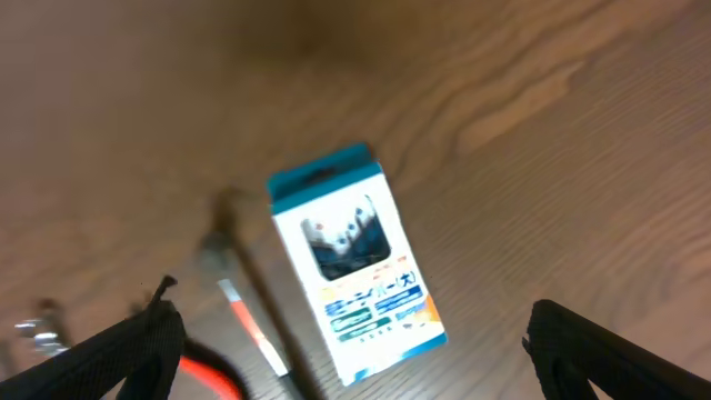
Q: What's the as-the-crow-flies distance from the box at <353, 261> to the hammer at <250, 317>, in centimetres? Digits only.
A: 8.5
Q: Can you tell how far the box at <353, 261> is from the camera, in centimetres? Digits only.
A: 23.5
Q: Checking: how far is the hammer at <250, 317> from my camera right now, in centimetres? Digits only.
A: 25.2
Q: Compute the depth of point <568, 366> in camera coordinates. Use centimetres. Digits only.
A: 7.9
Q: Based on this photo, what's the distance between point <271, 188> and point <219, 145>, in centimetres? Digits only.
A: 4.7
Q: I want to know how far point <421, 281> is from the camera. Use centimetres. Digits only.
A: 23.9
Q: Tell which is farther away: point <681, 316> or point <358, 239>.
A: point <681, 316>
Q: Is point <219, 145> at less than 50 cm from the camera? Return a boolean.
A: True
